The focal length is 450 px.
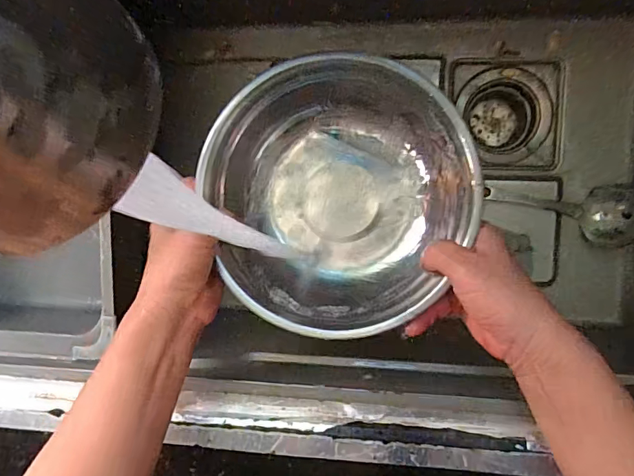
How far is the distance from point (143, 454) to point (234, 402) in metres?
0.086

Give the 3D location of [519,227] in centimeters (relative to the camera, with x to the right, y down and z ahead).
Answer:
(23.4, -1.2, 51.8)

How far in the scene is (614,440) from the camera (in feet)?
0.813

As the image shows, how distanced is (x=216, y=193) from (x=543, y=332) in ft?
0.805

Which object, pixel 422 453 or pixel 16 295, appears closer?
pixel 422 453

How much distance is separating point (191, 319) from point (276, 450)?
124mm

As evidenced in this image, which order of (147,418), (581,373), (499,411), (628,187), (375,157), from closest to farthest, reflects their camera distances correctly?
(581,373) < (147,418) < (499,411) < (375,157) < (628,187)

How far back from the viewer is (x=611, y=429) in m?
0.250

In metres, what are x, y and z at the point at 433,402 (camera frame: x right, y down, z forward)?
(0.089, 0.125, 0.339)

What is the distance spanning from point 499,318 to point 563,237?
297mm

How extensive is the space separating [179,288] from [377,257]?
0.159 metres

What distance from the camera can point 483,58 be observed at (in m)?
0.509

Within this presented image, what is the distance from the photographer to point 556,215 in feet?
1.641

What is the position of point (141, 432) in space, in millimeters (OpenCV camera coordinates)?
(-112, 123, 285)

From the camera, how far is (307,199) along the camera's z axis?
0.382 metres

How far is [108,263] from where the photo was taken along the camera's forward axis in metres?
0.380

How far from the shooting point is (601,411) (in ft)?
0.831

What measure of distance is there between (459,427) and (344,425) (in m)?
0.085

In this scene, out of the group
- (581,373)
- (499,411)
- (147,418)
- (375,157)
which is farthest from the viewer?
(375,157)

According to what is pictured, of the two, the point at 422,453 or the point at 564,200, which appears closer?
the point at 422,453

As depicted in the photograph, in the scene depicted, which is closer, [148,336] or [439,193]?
[148,336]

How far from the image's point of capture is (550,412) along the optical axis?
269mm

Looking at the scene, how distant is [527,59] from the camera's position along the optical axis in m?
0.512
